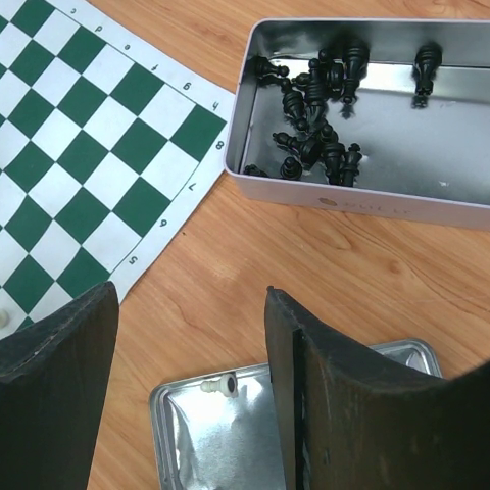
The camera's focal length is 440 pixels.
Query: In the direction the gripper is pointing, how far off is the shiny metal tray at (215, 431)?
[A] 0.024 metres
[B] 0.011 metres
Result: [B]
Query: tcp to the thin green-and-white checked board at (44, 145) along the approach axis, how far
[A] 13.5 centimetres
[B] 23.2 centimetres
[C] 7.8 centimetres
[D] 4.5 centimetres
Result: [B]
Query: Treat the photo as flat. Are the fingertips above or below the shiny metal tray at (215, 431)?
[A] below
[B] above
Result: [B]
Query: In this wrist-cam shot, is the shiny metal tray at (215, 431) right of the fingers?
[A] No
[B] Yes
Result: [B]
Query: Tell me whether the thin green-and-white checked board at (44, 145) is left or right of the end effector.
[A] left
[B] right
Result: [A]
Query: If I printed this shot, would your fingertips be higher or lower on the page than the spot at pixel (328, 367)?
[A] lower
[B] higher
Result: [B]
